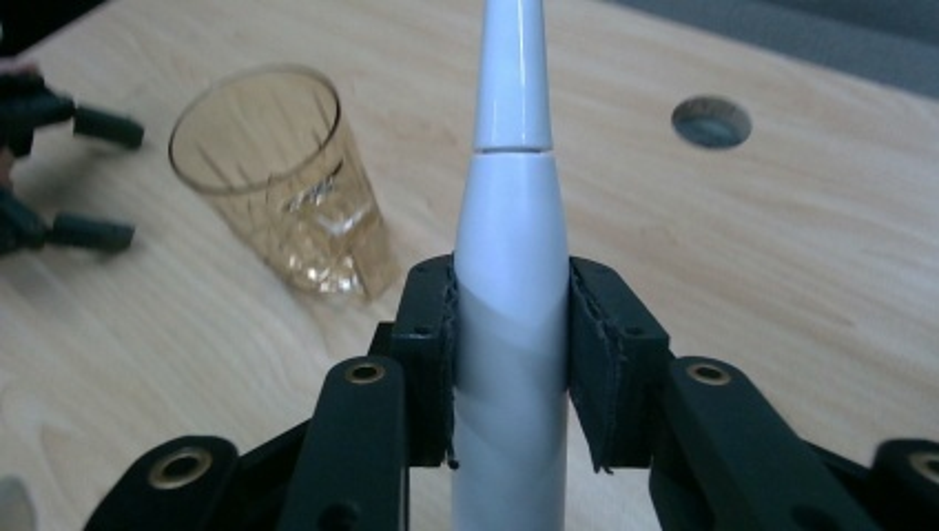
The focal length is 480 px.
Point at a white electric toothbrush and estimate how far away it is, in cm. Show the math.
Position in the image: (510, 255)
Edge pixels: (454, 265), (567, 266)
Apparent size = sqrt((567 - 454)^2 + (266 - 265)^2) = 113 px
Physical size: about 2.2 cm
Distance = focal length * physical size / apparent size = 480 * 2.2 / 113 = 9.3 cm
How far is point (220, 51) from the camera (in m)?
0.410
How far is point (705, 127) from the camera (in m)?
0.322
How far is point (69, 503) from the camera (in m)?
0.236
